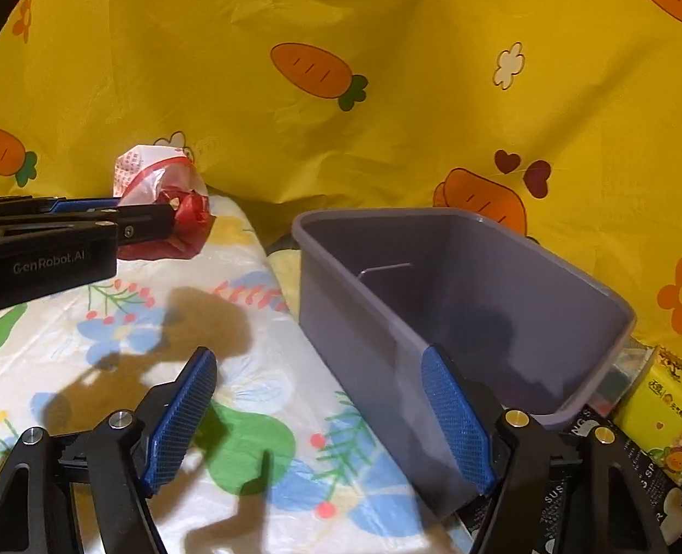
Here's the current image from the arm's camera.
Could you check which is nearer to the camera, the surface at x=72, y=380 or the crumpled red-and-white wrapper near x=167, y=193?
the crumpled red-and-white wrapper near x=167, y=193
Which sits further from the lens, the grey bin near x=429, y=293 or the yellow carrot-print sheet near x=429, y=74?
the yellow carrot-print sheet
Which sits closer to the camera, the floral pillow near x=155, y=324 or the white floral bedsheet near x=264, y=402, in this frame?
the white floral bedsheet
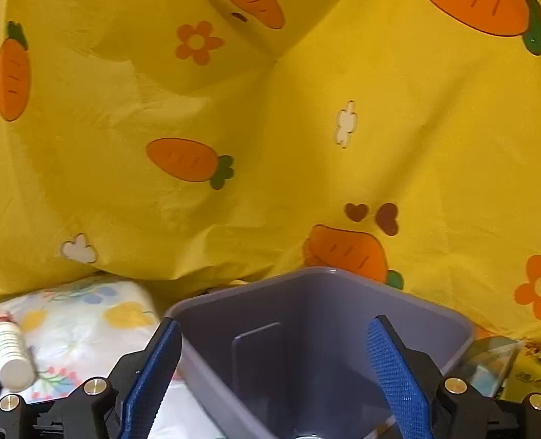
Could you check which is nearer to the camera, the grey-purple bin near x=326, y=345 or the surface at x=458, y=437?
the surface at x=458, y=437
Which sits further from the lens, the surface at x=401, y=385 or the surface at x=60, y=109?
the surface at x=60, y=109
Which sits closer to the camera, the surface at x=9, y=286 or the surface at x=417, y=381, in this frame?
the surface at x=417, y=381
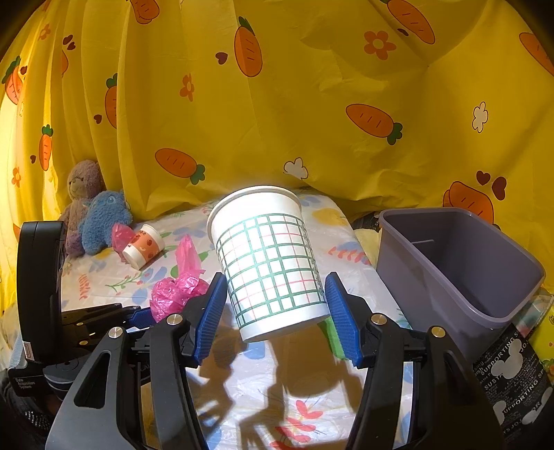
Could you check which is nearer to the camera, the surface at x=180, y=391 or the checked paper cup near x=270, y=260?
the surface at x=180, y=391
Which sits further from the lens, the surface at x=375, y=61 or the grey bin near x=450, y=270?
the surface at x=375, y=61
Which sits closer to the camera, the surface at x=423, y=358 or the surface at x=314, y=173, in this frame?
the surface at x=423, y=358
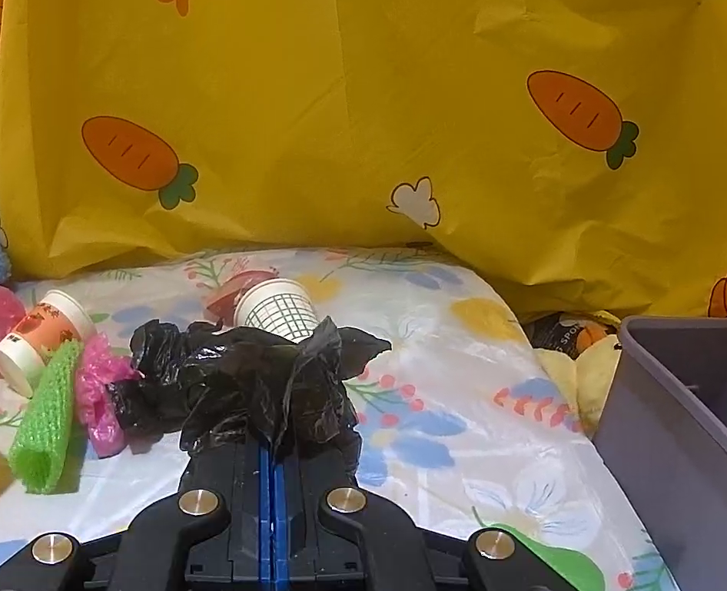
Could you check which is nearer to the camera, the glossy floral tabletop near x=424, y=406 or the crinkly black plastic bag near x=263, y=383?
the crinkly black plastic bag
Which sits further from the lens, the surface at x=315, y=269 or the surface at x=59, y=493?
the surface at x=315, y=269
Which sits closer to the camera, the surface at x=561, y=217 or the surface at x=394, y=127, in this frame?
the surface at x=394, y=127
